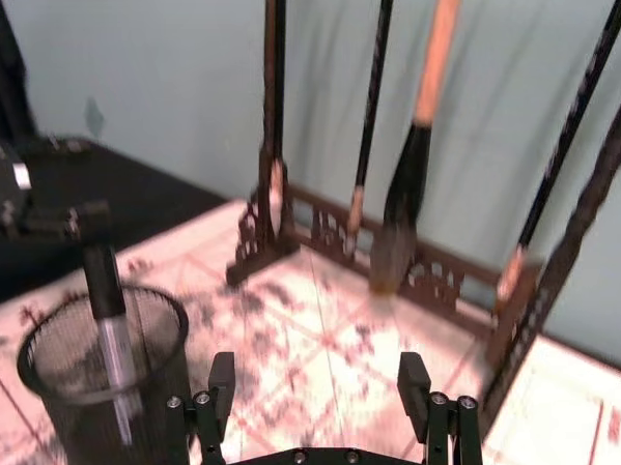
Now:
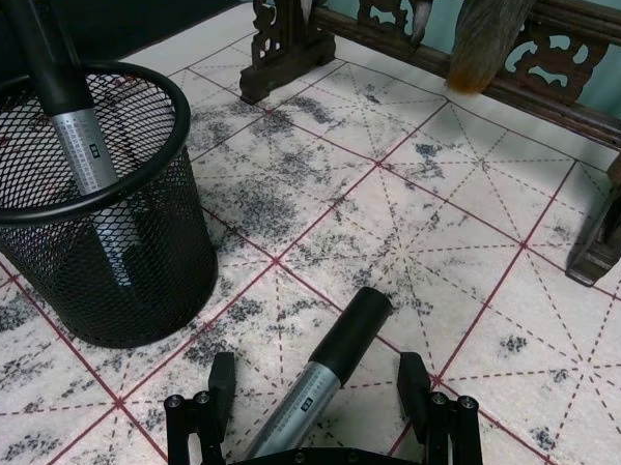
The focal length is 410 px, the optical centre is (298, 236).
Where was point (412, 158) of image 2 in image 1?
[352, 338]
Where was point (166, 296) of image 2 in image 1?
[155, 451]
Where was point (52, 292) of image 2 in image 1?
[72, 448]
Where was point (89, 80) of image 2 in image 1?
[124, 295]
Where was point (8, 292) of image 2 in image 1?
[29, 445]
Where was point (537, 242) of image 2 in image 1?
hidden
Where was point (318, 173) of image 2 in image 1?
[280, 348]
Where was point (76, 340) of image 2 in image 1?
out of view
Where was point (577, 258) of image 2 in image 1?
hidden
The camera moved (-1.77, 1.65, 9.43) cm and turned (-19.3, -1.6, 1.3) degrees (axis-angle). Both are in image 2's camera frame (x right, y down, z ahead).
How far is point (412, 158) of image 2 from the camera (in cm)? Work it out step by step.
Same point in image 1: (352, 338)
Lens distortion: small
Corrected for the turn = (352, 338) rotated by (19.3, 1.6, -1.3) degrees = (363, 197)
Parallax in x = 363 − 412 = -49 px
Pixels from centre = 363 − 298 = 65 px
Depth = (focal length × move right − pixels from centre × move ahead) / parallax = (410 × (-1.77) − 65 × 9.43) / (-49) = (-725.7 − 612.95) / (-49) = -1338.65 / (-49) = 27.3 cm
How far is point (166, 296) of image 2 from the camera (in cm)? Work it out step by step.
Same point in image 1: (155, 451)
Lens distortion: small
Corrected for the turn = (155, 451) rotated by (19.3, 1.6, -1.3) degrees = (185, 298)
Parallax in x = 185 − 166 = 19 px
Pixels from centre = 185 − 298 = -113 px
Depth = (focal length × move right − pixels from centre × move ahead) / parallax = (410 × (-1.77) − (-113) × 9.43) / 19 = (-725.7 − (-1065.59)) / 19 = 339.89 / 19 = 17.9 cm
